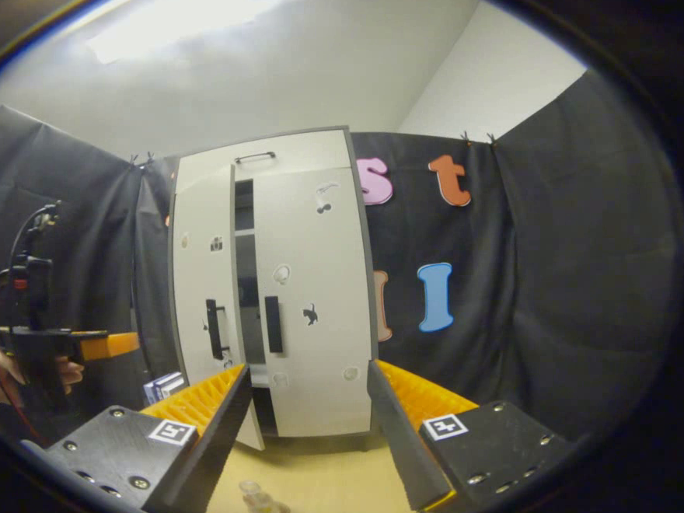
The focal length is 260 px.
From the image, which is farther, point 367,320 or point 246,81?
point 246,81

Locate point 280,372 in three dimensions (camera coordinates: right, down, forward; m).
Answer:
(-0.124, 0.287, 0.474)

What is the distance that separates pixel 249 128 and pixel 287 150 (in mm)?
2195

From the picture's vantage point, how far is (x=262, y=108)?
1989 millimetres

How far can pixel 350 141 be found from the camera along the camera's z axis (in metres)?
0.63

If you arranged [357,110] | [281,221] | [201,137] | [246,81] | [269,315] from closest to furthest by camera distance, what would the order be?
[269,315] → [281,221] → [246,81] → [201,137] → [357,110]

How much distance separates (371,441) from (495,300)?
81.9 cm

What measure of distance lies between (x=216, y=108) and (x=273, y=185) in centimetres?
211.5

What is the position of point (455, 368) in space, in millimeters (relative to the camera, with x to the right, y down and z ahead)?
(528, 555, 931)

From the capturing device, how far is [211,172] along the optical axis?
1.983 feet

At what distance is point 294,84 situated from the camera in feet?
5.78

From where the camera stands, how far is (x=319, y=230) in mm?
539

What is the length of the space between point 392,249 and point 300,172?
537 mm

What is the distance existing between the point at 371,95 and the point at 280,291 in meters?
2.61

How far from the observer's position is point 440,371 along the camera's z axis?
3.053 feet

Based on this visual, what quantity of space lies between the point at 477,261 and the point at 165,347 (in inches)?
54.12

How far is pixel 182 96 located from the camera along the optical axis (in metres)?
1.40

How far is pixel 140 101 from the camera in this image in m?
1.18

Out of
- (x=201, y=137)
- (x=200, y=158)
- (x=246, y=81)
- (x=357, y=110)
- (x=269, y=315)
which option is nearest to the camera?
(x=269, y=315)

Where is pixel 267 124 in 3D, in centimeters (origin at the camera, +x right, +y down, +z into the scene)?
(-74.7, -164.4, 227.7)

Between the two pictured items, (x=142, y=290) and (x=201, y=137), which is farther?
(x=201, y=137)

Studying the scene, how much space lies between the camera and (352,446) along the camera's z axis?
0.58m

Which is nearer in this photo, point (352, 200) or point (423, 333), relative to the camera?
point (352, 200)
